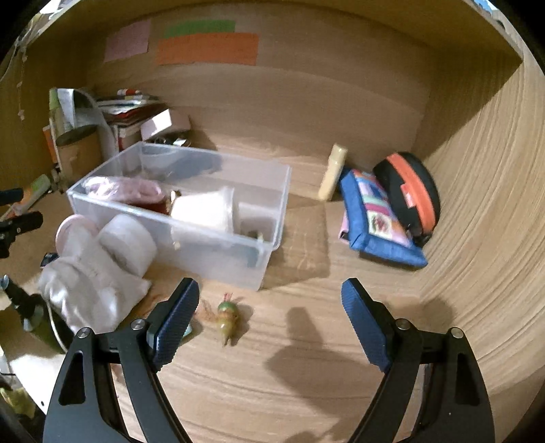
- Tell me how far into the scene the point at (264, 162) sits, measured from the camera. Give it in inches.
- Around 11.2 inches.
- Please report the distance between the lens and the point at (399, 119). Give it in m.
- Around 0.292 metres.
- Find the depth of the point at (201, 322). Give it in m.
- Around 0.175 metres.
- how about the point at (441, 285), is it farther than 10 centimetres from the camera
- Yes.
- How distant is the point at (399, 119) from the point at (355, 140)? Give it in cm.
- Around 9.9 centimetres.
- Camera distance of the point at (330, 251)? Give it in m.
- Around 0.275 metres.
